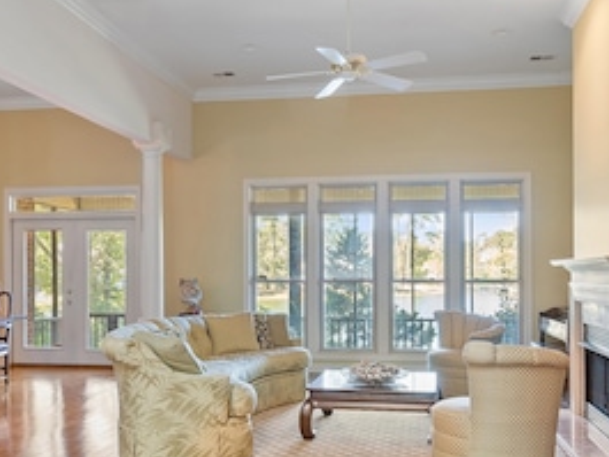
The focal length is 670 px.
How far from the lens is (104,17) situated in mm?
6211

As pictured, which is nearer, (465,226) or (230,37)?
(230,37)

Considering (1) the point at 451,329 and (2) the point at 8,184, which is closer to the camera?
(1) the point at 451,329

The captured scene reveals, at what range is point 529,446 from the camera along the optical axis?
3652 millimetres

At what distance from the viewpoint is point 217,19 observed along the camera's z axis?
20.7ft

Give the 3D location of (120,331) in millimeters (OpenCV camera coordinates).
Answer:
(-1223, 697, 4444)

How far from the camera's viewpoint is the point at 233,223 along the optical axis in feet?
28.5

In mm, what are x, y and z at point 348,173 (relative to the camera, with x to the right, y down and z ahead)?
(543, -661, 8480)

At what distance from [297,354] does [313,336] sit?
1.95 metres

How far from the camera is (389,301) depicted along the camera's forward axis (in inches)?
328

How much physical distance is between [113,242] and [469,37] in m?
5.23

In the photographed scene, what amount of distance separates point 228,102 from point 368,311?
3207 millimetres

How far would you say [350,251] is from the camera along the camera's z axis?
28.0 ft

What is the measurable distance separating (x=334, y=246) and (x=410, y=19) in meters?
3.16

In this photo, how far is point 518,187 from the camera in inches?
321

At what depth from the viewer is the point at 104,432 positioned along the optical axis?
5.28 m

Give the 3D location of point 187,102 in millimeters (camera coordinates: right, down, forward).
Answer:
(-1478, -1565, 8660)

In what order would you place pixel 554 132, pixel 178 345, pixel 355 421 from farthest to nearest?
pixel 554 132 → pixel 355 421 → pixel 178 345

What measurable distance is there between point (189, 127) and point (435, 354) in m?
4.42

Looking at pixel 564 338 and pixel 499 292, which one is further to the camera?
pixel 499 292

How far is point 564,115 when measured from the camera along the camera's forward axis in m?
8.08

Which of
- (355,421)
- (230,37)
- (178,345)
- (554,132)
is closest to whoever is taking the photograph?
(178,345)

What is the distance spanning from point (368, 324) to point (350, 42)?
3.43 meters
